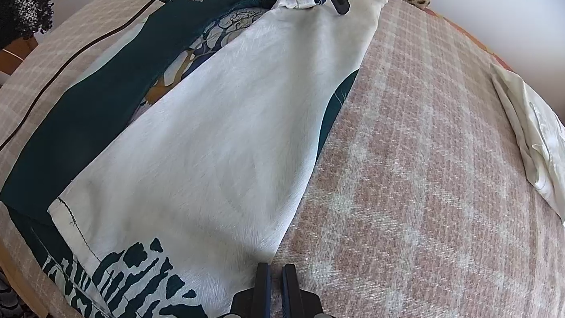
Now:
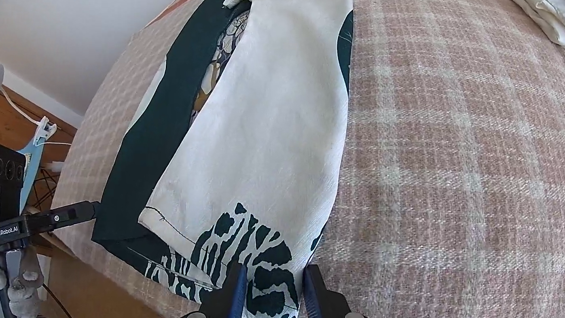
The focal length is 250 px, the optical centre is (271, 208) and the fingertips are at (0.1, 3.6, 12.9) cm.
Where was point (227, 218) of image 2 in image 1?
[141, 250]
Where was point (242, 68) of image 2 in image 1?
[217, 75]
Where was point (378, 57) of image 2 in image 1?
[360, 134]
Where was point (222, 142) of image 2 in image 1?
[160, 155]
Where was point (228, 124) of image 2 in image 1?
[174, 136]
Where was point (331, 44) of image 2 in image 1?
[322, 98]
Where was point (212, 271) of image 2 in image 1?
[111, 300]
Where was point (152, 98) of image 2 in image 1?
[110, 59]
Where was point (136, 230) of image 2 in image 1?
[42, 217]
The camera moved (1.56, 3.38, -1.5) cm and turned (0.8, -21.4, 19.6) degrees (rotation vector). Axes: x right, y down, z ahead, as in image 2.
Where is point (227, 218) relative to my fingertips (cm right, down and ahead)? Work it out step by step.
Same point in image 1: (141, 250)
Lens distortion: too large to triangulate
Estimated depth ≈ 15.4 cm
Right of the camera = (x - centre x) * depth / focal length = (227 - 271) * 15.4 / 250 = -2.7 cm
Down from the camera = (y - centre y) * depth / focal length = (218 - 208) * 15.4 / 250 = 0.6 cm
Offset = (right, down, depth) - fingertips = (-2.7, 0.6, 15.4) - (0.1, 3.6, 12.9) = (-2.8, -3.0, 2.5) cm
Would the fingertips close on that exact spot? no
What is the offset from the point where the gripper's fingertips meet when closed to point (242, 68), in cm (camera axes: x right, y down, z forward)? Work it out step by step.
Same point in image 1: (217, 75)
Lens distortion: too large to triangulate
Estimated depth ≈ 18.6 cm
Right of the camera ≈ -2.5 cm
Down from the camera ≈ -11.8 cm
Offset = (right, down, depth) - fingertips = (-2.5, -11.8, 18.6) - (0.1, 3.6, 12.9) = (-2.6, -15.4, 5.7) cm
Would the fingertips close on that exact spot? no
